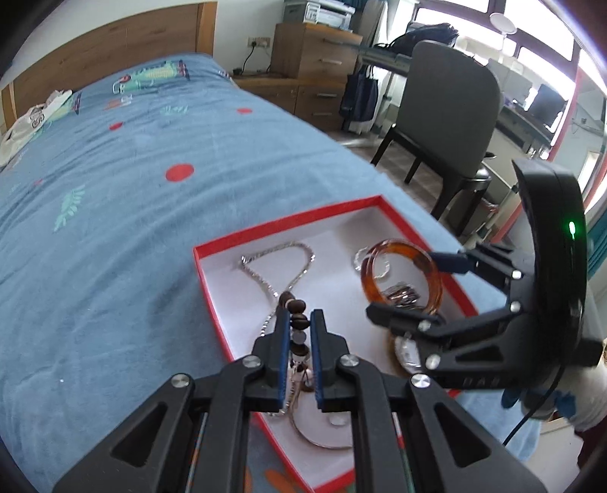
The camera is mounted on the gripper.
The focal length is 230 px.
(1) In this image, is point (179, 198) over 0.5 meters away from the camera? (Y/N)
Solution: N
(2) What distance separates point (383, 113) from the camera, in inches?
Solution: around 56.2 inches
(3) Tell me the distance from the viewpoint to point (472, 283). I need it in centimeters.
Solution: around 24.4 centimeters
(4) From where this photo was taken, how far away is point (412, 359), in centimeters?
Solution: around 17.7 centimeters
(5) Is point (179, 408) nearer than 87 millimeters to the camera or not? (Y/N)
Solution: Y
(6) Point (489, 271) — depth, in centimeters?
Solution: around 13.8 centimeters
